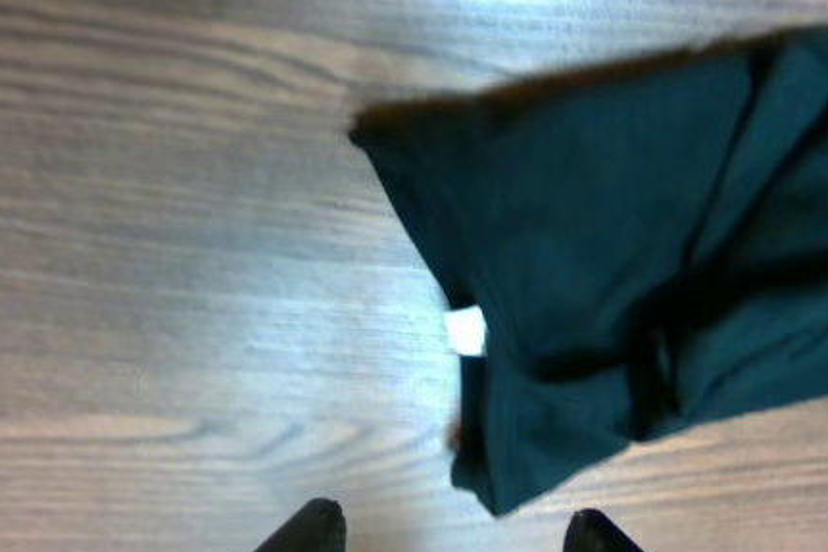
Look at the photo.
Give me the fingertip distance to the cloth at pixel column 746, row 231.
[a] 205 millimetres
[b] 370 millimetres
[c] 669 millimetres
[a]
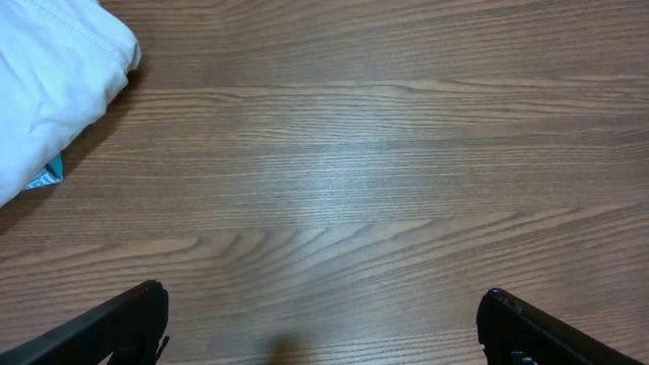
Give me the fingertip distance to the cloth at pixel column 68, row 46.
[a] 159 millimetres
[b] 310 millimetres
[b]
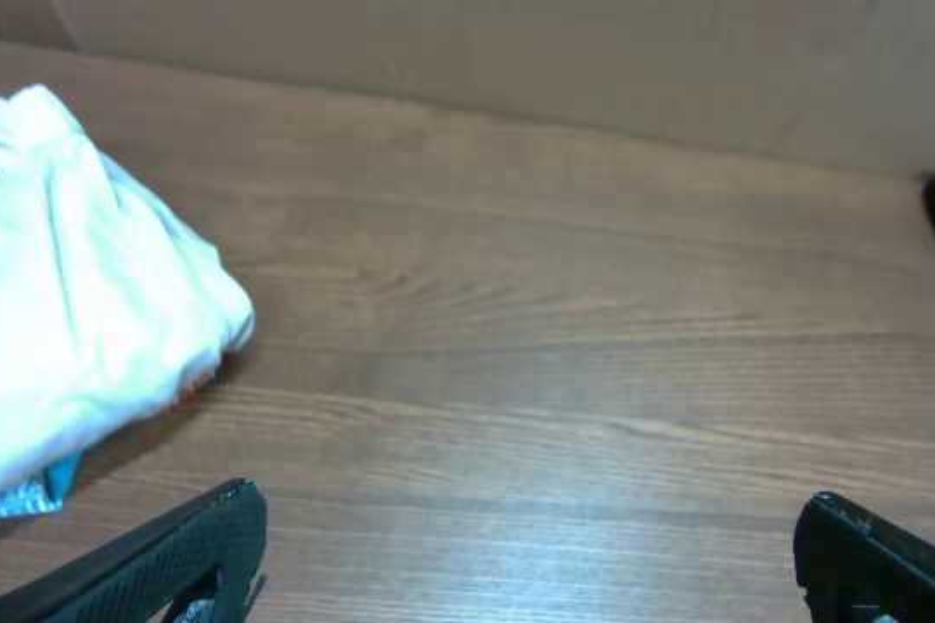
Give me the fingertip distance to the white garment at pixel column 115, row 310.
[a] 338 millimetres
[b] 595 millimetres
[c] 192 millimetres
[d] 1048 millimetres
[a]
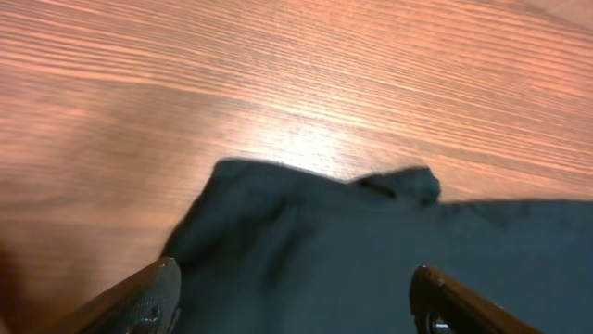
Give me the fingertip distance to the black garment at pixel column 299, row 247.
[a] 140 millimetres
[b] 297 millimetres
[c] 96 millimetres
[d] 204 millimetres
[a]
